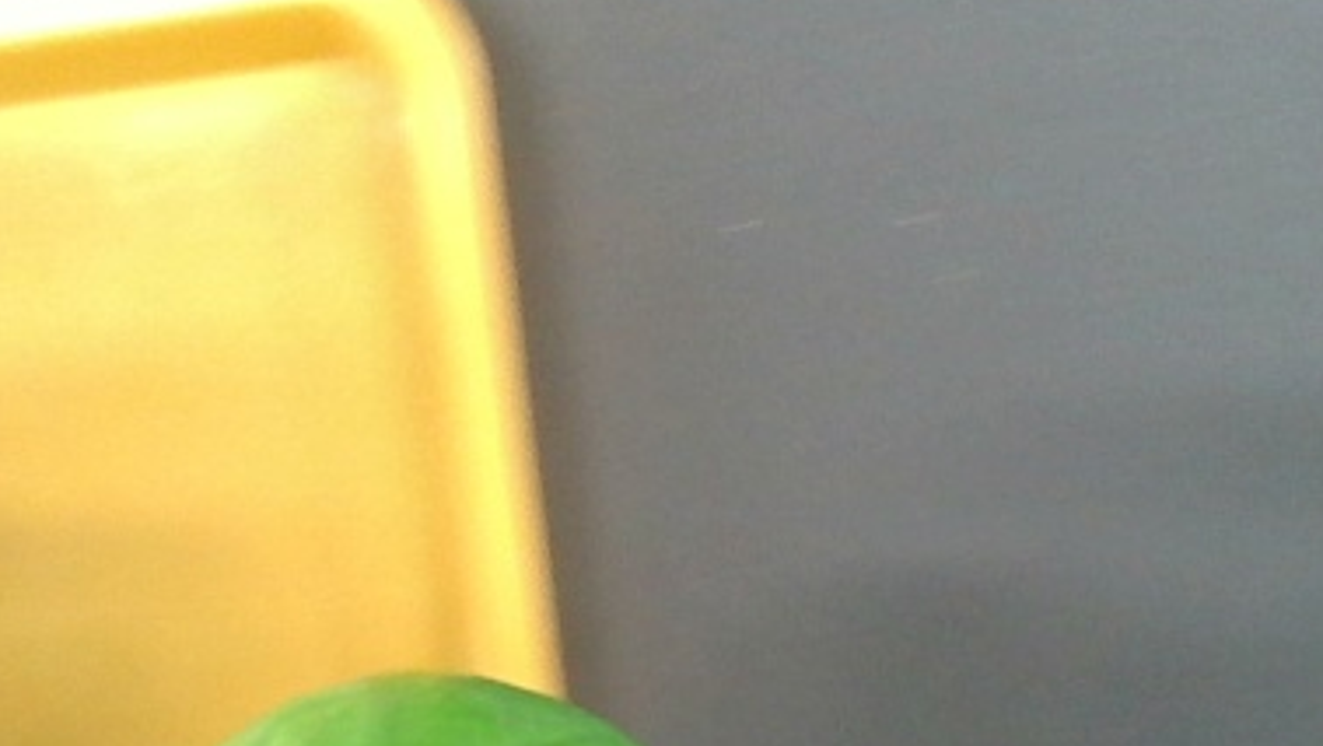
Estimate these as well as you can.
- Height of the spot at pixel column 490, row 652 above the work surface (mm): 29
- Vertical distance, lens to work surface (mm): 351
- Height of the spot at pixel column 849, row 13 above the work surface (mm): 0
